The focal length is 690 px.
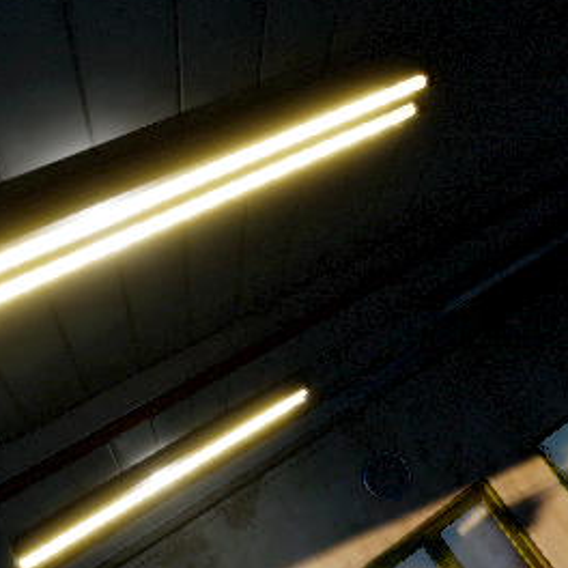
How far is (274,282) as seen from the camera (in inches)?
169

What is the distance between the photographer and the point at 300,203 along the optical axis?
362 cm

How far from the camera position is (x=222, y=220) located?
331 centimetres

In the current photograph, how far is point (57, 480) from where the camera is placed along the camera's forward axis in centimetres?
488

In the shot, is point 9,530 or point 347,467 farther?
point 347,467

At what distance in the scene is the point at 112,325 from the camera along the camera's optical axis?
11.6ft

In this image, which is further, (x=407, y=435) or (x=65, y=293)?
(x=407, y=435)

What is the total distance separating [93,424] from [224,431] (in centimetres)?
214

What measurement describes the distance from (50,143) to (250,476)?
5.86m

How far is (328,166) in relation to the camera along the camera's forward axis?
11.4ft

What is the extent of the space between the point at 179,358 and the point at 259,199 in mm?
1335

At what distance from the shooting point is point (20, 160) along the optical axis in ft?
7.47

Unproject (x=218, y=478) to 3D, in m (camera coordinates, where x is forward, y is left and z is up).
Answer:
(7.54, 0.70, -2.15)

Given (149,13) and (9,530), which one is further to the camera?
(9,530)

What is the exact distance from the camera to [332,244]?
4.32 meters

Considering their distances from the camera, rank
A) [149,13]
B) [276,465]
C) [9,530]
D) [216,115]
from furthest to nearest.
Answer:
[276,465] → [9,530] → [216,115] → [149,13]

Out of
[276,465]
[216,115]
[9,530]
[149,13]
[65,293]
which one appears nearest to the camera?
[149,13]

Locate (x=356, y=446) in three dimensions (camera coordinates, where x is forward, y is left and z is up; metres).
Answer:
(8.06, -0.88, -1.94)

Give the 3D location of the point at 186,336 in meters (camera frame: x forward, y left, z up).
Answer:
(4.16, 0.57, -0.32)

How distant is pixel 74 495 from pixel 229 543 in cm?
256

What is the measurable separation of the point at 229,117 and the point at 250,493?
5.87 m

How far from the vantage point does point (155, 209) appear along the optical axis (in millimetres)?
2702

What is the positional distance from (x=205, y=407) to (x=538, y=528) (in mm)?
4666
